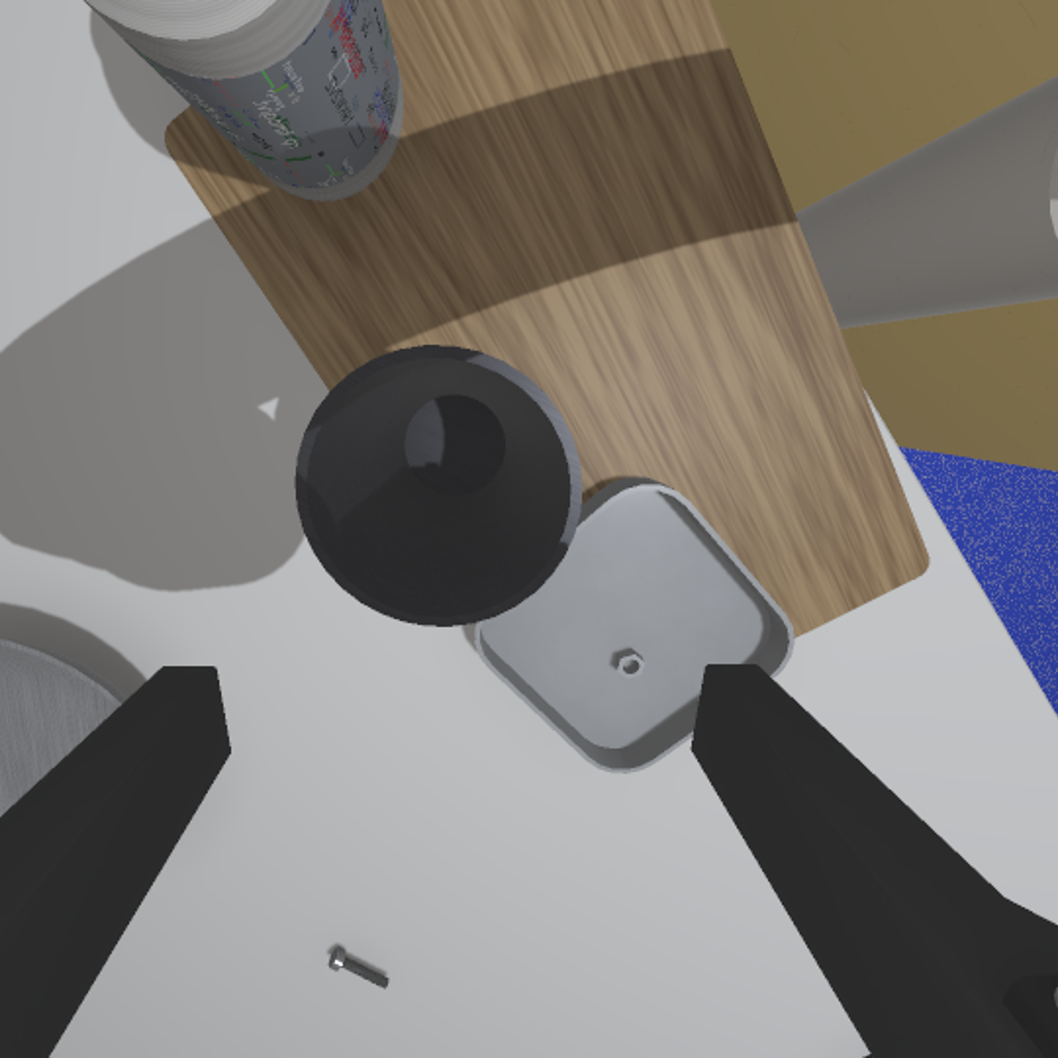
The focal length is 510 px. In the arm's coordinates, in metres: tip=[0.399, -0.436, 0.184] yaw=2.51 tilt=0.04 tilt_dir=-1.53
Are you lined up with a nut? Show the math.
Nut: at (624, 659)
Spot straight below the gripper: (471, 506)
Gap right in the image: about 0.077 m
Gap up in the image: about -0.082 m
Image right, in the arm's axes = (cos(yaw), sin(yaw)) = (cos(2.51), sin(2.51)) = (-0.807, 0.590)
Image up, in the arm's axes = (-sin(yaw), cos(yaw)) = (-0.590, -0.807)
Move = gap right * image right + gap up * image up = 0.077 * (-0.807, 0.590) + (-0.082) * (-0.590, -0.807) = (-0.014, 0.112) m
Goal = tip + move = (0.399, -0.436) + (-0.014, 0.112) = (0.385, -0.324) m
Distance to move = sqrt((-0.014)^2 + 0.112^2) = 0.113 m
Lined up (within 0.02 m)? 0.113 >= 0.02, so no
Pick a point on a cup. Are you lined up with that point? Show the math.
Cup: at (437, 484)
Spot straight below the gripper: (471, 506)
Gap right in the image: about -0.016 m
Gap up in the image: about 0.007 m
Image right, in the arm's axes = (cos(yaw), sin(yaw)) = (cos(2.51), sin(2.51)) = (-0.807, 0.590)
Image up, in the arm's axes = (-sin(yaw), cos(yaw)) = (-0.590, -0.807)
Move = gap right * image right + gap up * image up = -0.016 * (-0.807, 0.590) + 0.007 * (-0.590, -0.807) = (0.009, -0.015) m
Goal = tip + move = (0.399, -0.436) + (0.009, -0.015) = (0.408, -0.451) m
Distance to move = sqrt(0.009^2 + (-0.015)^2) = 0.017 m
Lined up (within 0.02 m)? 0.017 < 0.02, so yes
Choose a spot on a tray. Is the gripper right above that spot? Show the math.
Tray: at (643, 608)
Spot straight below the gripper: (471, 506)
Gap right in the image: about 0.088 m
Gap up in the image: about -0.057 m
Image right, in the arm's axes = (cos(yaw), sin(yaw)) = (cos(2.51), sin(2.51)) = (-0.807, 0.590)
Image up, in the arm's axes = (-sin(yaw), cos(yaw)) = (-0.590, -0.807)
Move = gap right * image right + gap up * image up = 0.088 * (-0.807, 0.590) + (-0.057) * (-0.590, -0.807) = (-0.037, 0.098) m
Goal = tip + move = (0.399, -0.436) + (-0.037, 0.098) = (0.362, -0.338) m
Distance to move = sqrt((-0.037)^2 + 0.098^2) = 0.105 m
Lined up (within 0.02 m)? 0.105 >= 0.02, so no
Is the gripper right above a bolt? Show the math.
Bolt: at (355, 968)
Spot straight below the gripper: (471, 506)
Gap right in the image: about -0.074 m
Gap up in the image: about -0.311 m
Image right, in the arm's axes = (cos(yaw), sin(yaw)) = (cos(2.51), sin(2.51)) = (-0.807, 0.590)
Image up, in the arm's axes = (-sin(yaw), cos(yaw)) = (-0.590, -0.807)
Move = gap right * image right + gap up * image up = -0.074 * (-0.807, 0.590) + (-0.311) * (-0.590, -0.807) = (0.243, 0.207) m
Goal = tip + move = (0.399, -0.436) + (0.243, 0.207) = (0.642, -0.229) m
Distance to move = sqrt(0.243^2 + 0.207^2) = 0.319 m
Lined up (within 0.02 m)? 0.319 >= 0.02, so no
